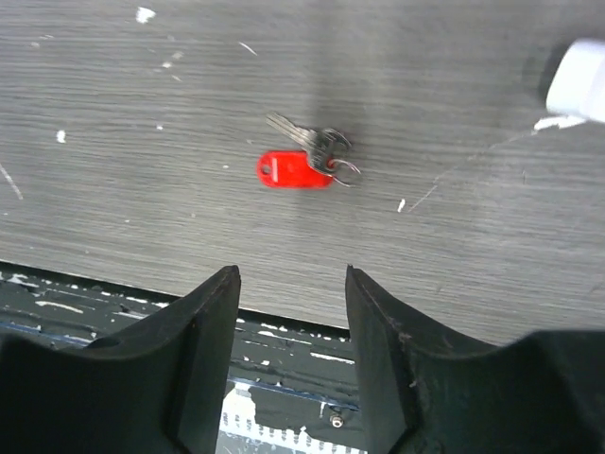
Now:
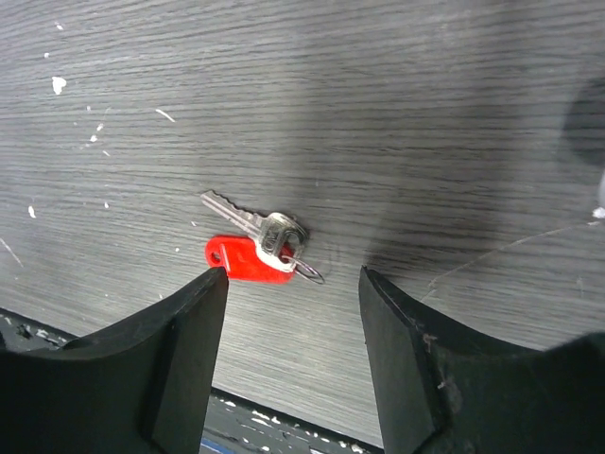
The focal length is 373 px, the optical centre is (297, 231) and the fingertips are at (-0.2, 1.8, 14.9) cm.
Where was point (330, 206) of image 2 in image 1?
[371, 124]
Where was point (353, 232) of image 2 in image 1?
[385, 143]
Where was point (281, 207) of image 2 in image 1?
[333, 125]
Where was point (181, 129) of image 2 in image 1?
[260, 60]
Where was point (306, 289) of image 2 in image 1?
[339, 193]
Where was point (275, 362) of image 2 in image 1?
[296, 267]
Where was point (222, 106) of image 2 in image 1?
[302, 44]
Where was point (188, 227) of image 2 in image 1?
[242, 145]
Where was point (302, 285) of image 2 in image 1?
[337, 190]
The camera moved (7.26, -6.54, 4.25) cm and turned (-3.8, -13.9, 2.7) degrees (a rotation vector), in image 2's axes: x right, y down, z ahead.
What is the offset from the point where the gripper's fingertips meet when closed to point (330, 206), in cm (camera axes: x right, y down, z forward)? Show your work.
In image 1: (371, 124)
Lens distortion: small
With the camera's turn undone = (371, 124) rotated by (3.8, 13.9, -2.7) degrees = (468, 80)
Disparity in x = 468 - 330 = 138 px
Pixels from centre = 468 - 297 = 171 px
Depth = (focal length * move right - pixels from centre * move ahead) / disparity = (373 * 7.26 - 171 * 4.25) / 138 = (2707.98 - 726.75) / 138 = 1981.23 / 138 = 14.4 cm
Right of the camera = (x - centre x) * depth / focal length = (330 - 297) * 14.4 / 373 = 1.3 cm
Down from the camera = (y - centre y) * depth / focal length = (206 - 231) * 14.4 / 373 = -1.0 cm
From the fingertips = (right, down, depth) - fingertips = (1.3, -1.0, 14.4) - (-0.2, 1.8, 14.9) = (1.5, -2.8, -0.5) cm
Between the fingers? no
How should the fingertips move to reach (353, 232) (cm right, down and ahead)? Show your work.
In image 1: (385, 143)
Lens distortion: small
With the camera's turn undone = (385, 143) rotated by (3.8, 13.9, -2.7) degrees = (486, 100)
Disparity in x = 486 - 353 = 133 px
Pixels from centre = 486 - 297 = 189 px
Depth = (focal length * move right - pixels from centre * move ahead) / disparity = (373 * 7.26 - 189 * 4.25) / 133 = (2707.98 - 803.25) / 133 = 1904.73 / 133 = 14.3 cm
Right of the camera = (x - centre x) * depth / focal length = (353 - 297) * 14.3 / 373 = 2.1 cm
Down from the camera = (y - centre y) * depth / focal length = (232 - 231) * 14.3 / 373 = 0.0 cm
From the fingertips = (right, down, depth) - fingertips = (2.1, 0.0, 14.3) - (-0.2, 1.8, 14.9) = (2.3, -1.8, -0.6) cm
Between the fingers? maybe
